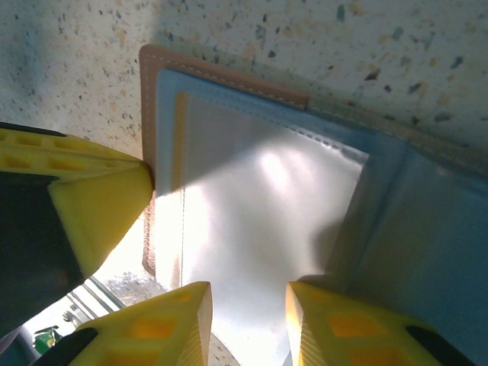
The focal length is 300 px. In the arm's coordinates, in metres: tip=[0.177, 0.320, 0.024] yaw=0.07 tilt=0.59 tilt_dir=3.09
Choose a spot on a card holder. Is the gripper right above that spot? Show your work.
Card holder: at (259, 191)
Going straight down, the gripper lands at: (262, 282)
Gap right in the image ≈ -0.001 m
Gap up in the image ≈ 0.033 m
Image right, in the arm's axes = (cos(yaw), sin(yaw)) = (cos(0.07), sin(0.07)) = (0.998, 0.070)
Image up, in the arm's axes = (-sin(yaw), cos(yaw)) = (-0.070, 0.998)
Move = gap right × image right + gap up × image up = -0.001 × (0.998, 0.070) + 0.033 × (-0.070, 0.998) = (-0.003, 0.033) m
Goal = tip + move = (0.177, 0.320) + (-0.003, 0.033) = (0.174, 0.353) m
Distance to move = √((-0.003)² + 0.033²) = 0.033 m
Lined up (within 0.02 m)? 0.033 ≥ 0.02, so no
